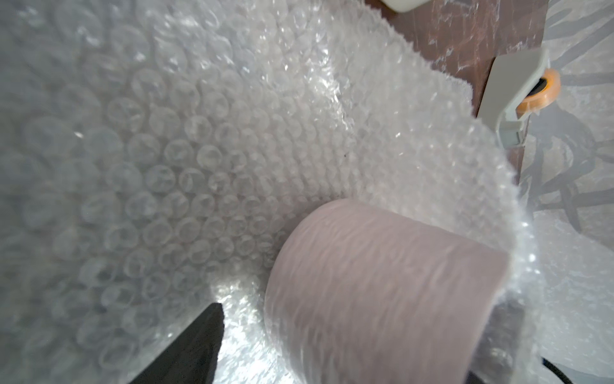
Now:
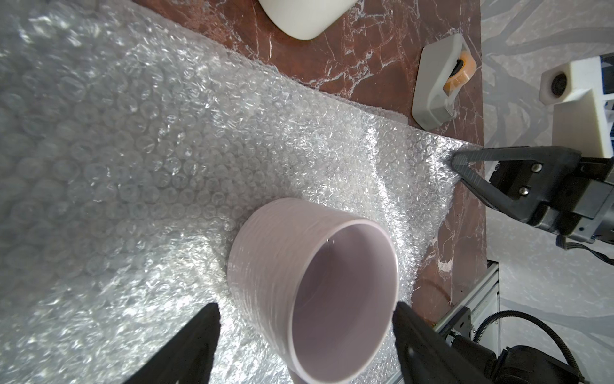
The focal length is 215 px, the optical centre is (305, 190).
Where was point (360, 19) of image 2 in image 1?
[448, 4]
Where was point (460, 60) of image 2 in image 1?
[543, 79]
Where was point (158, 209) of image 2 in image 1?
[178, 221]
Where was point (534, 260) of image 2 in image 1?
[550, 307]
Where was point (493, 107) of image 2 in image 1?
[534, 138]
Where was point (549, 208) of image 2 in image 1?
moved
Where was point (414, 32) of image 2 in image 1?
[491, 36]
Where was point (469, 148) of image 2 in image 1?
moved
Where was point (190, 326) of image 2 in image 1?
on the gripper
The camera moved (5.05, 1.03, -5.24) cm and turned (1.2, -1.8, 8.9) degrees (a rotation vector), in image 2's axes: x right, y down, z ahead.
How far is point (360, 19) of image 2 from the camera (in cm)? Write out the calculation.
Same point in image 1: (448, 4)
Lens distortion: small, but non-square pixels can throw off triangulation
Depth by eye ≈ 25.6 cm
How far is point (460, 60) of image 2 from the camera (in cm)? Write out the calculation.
Same point in image 1: (543, 79)
Lens distortion: small, but non-square pixels can throw off triangulation
Depth by eye ≈ 30.1 cm
